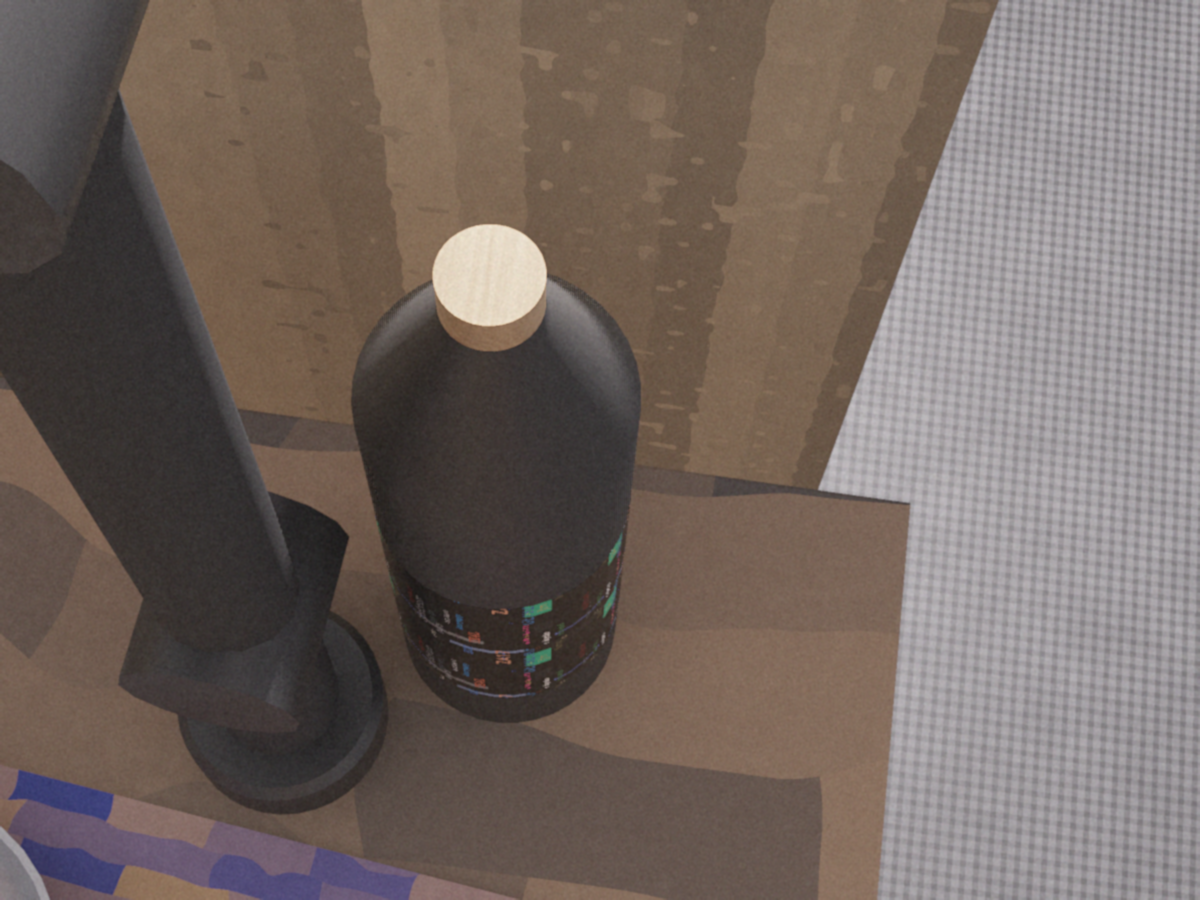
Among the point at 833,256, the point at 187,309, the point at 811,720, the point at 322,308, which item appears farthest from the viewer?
the point at 322,308

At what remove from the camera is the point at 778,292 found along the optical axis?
112.1 centimetres

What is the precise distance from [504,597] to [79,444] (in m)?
0.205

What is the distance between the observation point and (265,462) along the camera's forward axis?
820 mm

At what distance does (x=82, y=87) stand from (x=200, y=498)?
0.629 ft

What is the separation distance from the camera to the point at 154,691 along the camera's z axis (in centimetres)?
62.9

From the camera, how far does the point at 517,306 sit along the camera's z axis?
505 mm

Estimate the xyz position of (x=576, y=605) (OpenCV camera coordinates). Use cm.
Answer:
(-0.8, 5.4, 66.0)

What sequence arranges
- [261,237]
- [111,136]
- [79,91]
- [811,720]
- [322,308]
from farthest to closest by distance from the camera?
[322,308] → [261,237] → [811,720] → [111,136] → [79,91]

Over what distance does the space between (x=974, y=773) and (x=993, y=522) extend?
0.243m

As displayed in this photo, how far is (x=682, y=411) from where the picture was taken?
130.0 cm

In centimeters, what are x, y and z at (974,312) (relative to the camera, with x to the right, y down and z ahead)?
(37.1, -13.6, 190.1)

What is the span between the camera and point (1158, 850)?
170.5cm

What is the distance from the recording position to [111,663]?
78.5 centimetres

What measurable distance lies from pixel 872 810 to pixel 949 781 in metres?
0.986

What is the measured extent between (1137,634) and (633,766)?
43.97 inches

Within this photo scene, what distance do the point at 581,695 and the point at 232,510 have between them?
29.6 centimetres

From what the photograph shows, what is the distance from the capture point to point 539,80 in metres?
0.950

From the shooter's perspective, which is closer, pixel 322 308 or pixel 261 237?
pixel 261 237

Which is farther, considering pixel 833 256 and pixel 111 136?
pixel 833 256

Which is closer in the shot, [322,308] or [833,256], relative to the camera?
[833,256]

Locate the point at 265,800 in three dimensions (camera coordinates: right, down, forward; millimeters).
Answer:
(-128, 134, 736)

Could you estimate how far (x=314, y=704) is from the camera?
2.309ft
